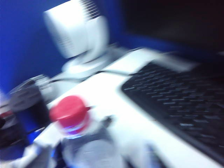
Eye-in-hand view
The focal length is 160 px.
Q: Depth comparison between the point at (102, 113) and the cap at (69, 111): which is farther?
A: the point at (102, 113)
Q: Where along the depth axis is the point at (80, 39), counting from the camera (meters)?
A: 0.597 m
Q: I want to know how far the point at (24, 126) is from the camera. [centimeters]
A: 24.6 cm
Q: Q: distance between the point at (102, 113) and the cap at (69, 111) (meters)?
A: 0.309 m
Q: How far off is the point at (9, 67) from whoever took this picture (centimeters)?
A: 67.9 cm
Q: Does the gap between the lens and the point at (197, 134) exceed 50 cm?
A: no
